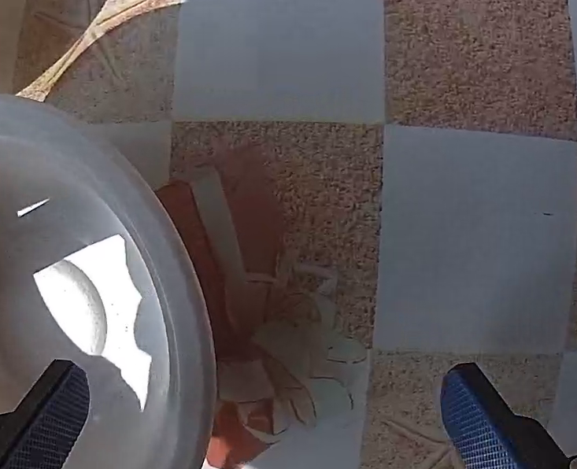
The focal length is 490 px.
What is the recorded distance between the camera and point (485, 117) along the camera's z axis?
128 mm

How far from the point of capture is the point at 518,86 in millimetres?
127

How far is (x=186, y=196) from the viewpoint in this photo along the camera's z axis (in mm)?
138

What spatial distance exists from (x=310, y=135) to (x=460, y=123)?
4.3 cm

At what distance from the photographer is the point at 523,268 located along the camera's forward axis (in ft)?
0.426

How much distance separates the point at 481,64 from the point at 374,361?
92 millimetres

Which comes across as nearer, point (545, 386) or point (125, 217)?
point (125, 217)

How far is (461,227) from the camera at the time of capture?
0.131 metres

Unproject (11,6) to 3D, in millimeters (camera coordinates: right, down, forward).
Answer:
(-99, -83, 141)

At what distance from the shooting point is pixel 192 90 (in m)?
0.136

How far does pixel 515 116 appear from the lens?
0.127 m

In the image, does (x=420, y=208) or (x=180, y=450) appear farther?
(x=420, y=208)

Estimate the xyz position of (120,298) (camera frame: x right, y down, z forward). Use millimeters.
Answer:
(-51, 20, 141)

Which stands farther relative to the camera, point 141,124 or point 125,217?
point 141,124

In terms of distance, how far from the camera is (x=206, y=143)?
0.448 feet

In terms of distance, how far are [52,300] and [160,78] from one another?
0.259 feet

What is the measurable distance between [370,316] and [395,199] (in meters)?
0.034

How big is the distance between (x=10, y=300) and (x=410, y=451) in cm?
14.0

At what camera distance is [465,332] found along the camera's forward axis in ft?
0.435

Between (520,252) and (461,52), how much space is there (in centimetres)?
6.0

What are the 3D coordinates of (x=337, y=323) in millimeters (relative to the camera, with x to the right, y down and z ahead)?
(14, 25, 136)
